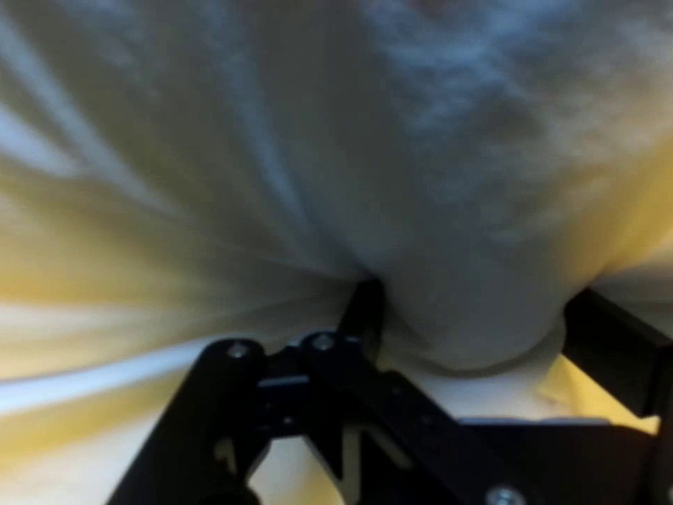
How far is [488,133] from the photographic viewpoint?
10.5cm

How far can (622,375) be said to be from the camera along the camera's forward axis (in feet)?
0.43

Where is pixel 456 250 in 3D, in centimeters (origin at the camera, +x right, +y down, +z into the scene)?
(3.0, 0.0, 12.7)

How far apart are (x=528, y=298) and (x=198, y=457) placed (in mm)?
91

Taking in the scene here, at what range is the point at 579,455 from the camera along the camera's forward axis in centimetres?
8.6

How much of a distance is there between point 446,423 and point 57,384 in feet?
0.41

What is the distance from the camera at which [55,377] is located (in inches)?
6.26

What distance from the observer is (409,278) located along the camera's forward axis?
0.14m

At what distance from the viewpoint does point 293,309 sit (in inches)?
6.28

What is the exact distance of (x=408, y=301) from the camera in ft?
0.48

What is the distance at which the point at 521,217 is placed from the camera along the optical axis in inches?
4.61

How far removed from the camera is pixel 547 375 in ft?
0.52

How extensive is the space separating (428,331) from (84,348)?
0.334 feet

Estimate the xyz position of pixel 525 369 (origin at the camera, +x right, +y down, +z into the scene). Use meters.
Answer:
(0.060, 0.037, 0.159)

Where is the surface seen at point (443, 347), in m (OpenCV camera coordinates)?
(0.032, 0.028, 0.150)
